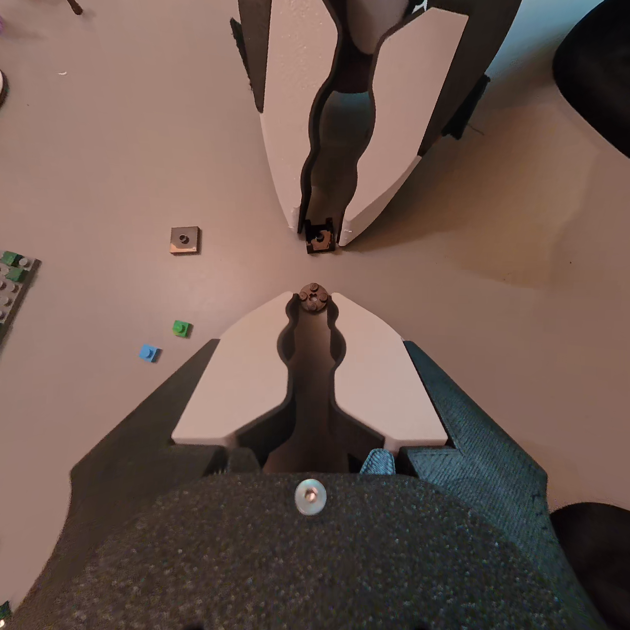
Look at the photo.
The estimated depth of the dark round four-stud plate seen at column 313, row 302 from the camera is 14.4cm.
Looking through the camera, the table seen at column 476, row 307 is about 14.4cm away.
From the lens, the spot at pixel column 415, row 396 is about 7.4cm away.
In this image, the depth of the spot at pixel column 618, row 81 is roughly 15.0cm.
